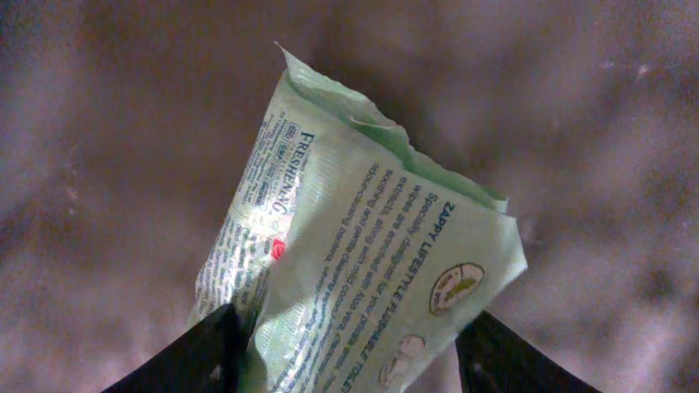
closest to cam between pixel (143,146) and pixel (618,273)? pixel (618,273)
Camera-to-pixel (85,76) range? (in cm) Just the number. 11.5
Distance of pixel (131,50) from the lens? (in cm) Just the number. 11.1
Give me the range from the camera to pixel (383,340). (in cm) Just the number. 7.0
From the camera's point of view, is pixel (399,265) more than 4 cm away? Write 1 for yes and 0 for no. 1
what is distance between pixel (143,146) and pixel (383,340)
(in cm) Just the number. 9.8
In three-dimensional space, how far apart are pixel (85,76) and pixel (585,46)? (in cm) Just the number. 14.8
